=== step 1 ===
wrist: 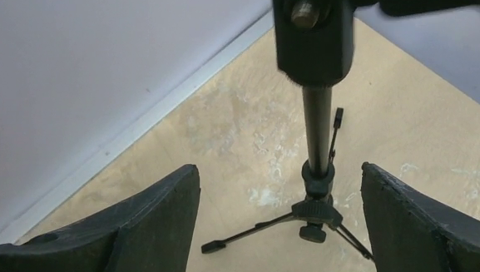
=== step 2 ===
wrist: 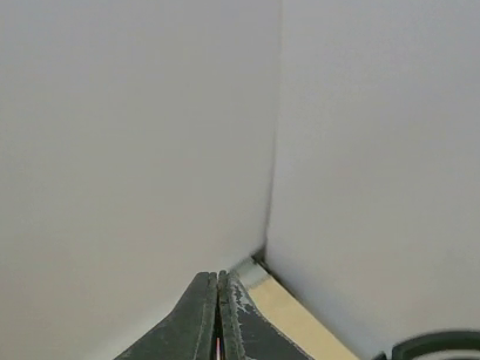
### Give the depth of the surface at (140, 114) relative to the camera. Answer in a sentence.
The surface at (140, 114) has a depth from the camera of 40.5 cm.

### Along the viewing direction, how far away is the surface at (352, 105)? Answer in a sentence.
Along the camera's viewing axis, the surface at (352, 105) is 43.6 cm out.

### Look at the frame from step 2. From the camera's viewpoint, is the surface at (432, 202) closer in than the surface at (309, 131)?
Yep.

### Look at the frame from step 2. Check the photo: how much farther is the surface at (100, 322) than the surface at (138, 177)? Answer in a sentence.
The distance from the camera to the surface at (100, 322) minus the distance to the surface at (138, 177) comes out to 7.8 cm.

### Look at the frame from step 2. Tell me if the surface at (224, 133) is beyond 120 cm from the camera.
Nope.

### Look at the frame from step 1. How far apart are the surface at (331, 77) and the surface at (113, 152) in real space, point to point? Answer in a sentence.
The surface at (331, 77) and the surface at (113, 152) sit about 37.2 cm from each other.

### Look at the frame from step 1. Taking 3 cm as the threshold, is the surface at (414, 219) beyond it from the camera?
Yep.

